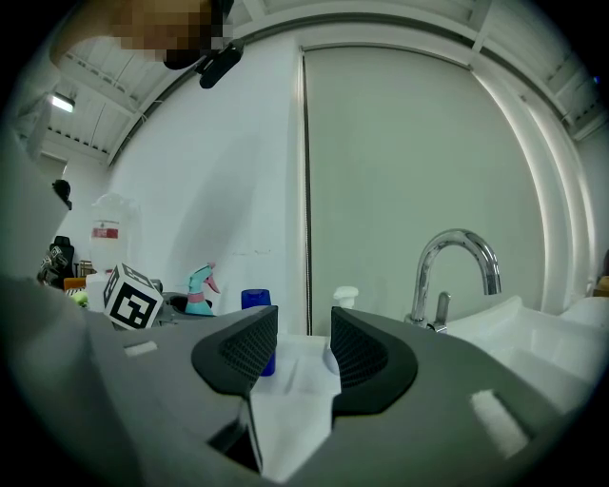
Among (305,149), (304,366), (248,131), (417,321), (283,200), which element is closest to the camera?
(417,321)

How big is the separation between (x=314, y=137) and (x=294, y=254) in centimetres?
44.8

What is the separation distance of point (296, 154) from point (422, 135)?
513mm

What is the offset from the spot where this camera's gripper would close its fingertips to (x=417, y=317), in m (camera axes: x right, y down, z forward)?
(0.200, 0.079, 0.087)

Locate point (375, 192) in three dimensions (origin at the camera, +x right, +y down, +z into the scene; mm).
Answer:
(225, -154, 422)

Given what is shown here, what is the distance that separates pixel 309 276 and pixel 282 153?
14.31 inches

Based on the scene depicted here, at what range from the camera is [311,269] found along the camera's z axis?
1.450 feet

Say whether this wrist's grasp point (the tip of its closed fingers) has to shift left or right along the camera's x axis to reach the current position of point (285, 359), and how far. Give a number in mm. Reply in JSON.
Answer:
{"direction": "left", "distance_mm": 32}

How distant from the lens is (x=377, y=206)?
0.418 m

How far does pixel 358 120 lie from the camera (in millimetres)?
454

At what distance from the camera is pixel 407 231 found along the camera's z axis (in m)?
0.392

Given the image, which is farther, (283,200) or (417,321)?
(283,200)

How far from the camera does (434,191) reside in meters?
0.379

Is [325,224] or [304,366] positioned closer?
[304,366]

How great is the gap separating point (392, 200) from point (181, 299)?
0.611 meters

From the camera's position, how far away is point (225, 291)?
1.128ft

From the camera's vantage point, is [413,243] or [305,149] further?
[305,149]

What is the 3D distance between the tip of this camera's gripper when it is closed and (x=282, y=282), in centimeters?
21.6

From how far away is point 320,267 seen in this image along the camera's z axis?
43.7cm

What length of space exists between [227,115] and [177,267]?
602 millimetres

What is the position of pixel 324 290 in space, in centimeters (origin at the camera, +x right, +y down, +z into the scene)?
(6.1, 15.5, 42.7)

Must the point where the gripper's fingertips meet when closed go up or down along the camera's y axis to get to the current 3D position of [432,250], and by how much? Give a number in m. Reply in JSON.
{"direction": "up", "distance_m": 0.037}

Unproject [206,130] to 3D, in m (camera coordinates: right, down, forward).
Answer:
(-0.402, -0.450, 0.435)

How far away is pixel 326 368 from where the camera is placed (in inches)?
8.50

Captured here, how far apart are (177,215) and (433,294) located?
92.0 cm

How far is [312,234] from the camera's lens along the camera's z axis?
44.9 centimetres

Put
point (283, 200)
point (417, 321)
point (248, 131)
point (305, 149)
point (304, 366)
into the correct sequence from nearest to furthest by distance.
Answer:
point (417, 321) < point (304, 366) < point (283, 200) < point (248, 131) < point (305, 149)
